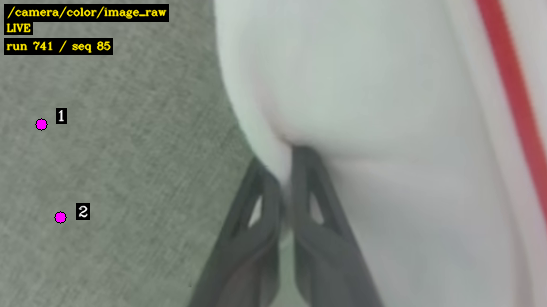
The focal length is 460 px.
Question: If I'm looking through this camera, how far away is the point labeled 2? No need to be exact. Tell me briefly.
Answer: 11cm.

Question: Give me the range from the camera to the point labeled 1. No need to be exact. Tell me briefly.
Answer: The point labeled 1 sits about 10cm away.

